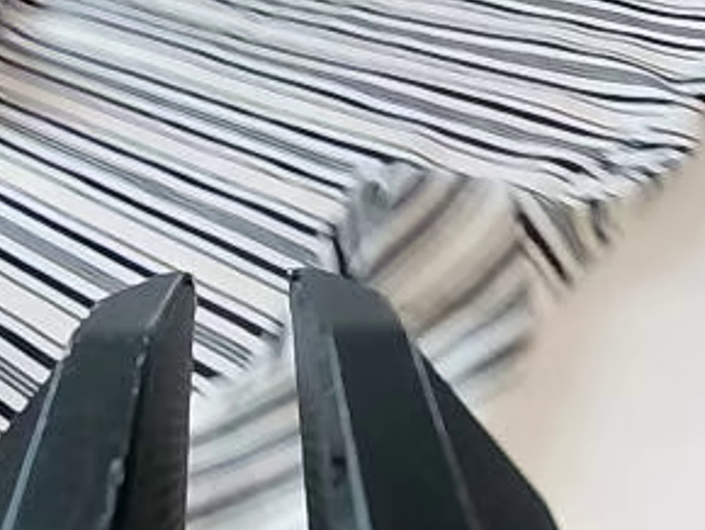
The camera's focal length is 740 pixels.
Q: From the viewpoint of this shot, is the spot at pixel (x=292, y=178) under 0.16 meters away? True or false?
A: False.
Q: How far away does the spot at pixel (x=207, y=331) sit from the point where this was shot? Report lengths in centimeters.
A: 19 centimeters.
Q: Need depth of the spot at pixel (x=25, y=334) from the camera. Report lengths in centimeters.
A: 20 centimeters.
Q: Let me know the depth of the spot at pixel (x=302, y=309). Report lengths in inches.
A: 3 inches.
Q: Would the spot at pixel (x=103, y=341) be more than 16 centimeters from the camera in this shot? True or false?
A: False.
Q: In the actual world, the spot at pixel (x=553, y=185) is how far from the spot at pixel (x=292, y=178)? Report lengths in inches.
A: 3 inches.
